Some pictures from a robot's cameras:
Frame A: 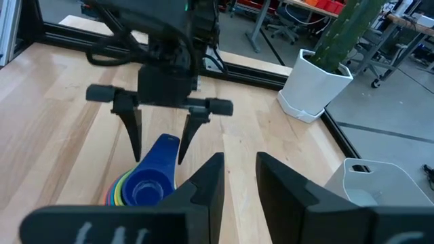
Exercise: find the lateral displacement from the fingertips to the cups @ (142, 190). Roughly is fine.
Maybe 9 cm left.

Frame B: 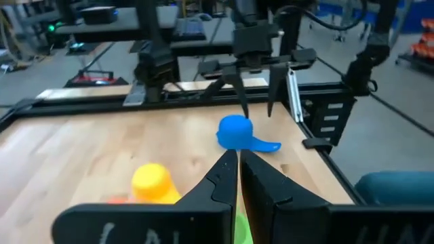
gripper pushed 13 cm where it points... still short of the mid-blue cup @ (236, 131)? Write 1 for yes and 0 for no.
1

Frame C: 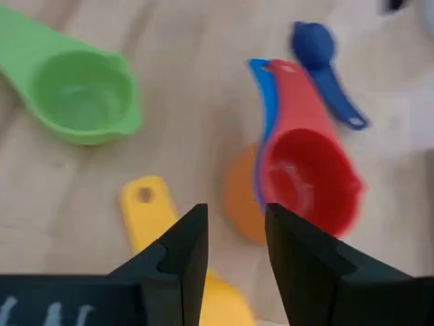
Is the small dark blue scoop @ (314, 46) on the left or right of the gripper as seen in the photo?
Right, judging by the image.

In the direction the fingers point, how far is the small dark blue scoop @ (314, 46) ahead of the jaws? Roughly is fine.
Looks like 22 cm.

